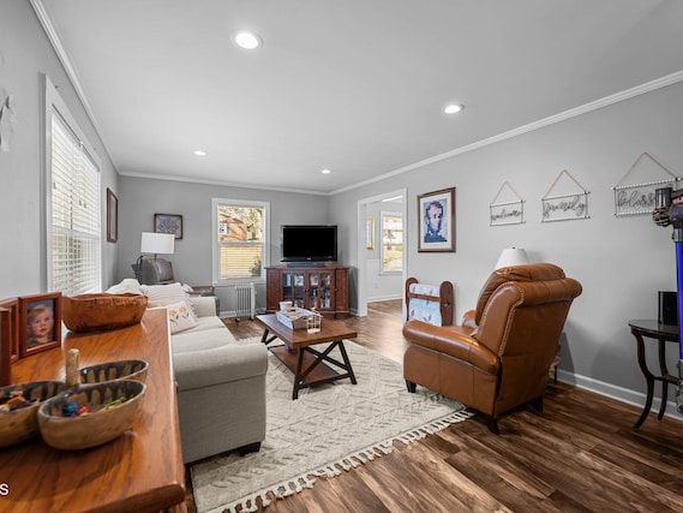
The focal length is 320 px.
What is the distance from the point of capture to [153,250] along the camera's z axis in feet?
13.8

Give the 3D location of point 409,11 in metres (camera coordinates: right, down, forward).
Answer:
(0.35, -1.24, 1.62)

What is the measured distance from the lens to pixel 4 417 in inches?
19.2

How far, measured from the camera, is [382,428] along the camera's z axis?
211 cm

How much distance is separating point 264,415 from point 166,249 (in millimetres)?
3203

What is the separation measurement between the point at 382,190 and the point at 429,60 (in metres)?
3.08

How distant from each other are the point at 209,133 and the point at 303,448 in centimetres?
300

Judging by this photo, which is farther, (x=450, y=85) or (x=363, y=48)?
(x=450, y=85)

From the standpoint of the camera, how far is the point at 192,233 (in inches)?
211

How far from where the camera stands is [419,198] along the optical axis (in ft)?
14.3

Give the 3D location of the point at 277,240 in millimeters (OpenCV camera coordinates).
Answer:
(-1171, -289, 6053)

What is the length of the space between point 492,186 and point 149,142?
3.77m

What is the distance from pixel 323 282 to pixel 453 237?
2491mm

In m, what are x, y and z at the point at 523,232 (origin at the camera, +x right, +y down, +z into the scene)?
(1.81, -0.24, 3.12)

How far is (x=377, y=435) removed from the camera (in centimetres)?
203

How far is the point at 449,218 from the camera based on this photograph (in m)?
3.90

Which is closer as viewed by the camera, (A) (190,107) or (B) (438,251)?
(A) (190,107)

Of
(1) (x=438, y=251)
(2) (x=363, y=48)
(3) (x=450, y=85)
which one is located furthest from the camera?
(1) (x=438, y=251)

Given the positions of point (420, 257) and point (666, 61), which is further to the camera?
point (420, 257)

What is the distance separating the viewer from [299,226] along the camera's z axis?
5755 millimetres

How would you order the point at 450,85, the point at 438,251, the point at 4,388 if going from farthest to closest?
the point at 438,251 > the point at 450,85 > the point at 4,388

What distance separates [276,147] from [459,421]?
325cm

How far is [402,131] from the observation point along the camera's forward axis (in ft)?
10.7
